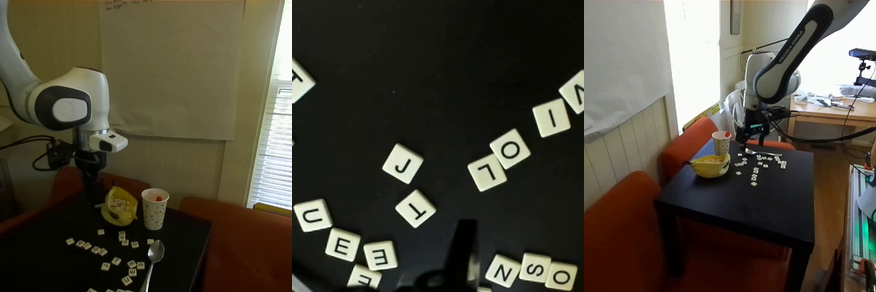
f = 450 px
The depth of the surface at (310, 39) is 27.1 cm.
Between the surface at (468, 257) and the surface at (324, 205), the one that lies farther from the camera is the surface at (324, 205).
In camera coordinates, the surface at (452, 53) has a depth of 26.2 cm.
